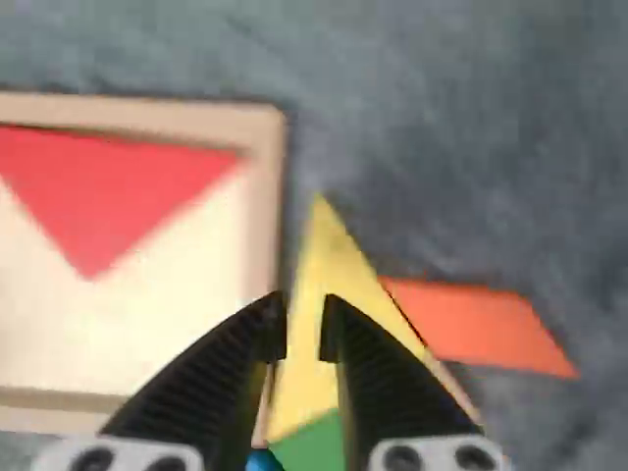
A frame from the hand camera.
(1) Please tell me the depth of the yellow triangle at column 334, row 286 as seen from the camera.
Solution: 16.2 cm.
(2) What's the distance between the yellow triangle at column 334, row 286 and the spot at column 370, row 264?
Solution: 1.5 cm.
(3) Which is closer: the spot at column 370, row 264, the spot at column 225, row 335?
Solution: The spot at column 225, row 335.
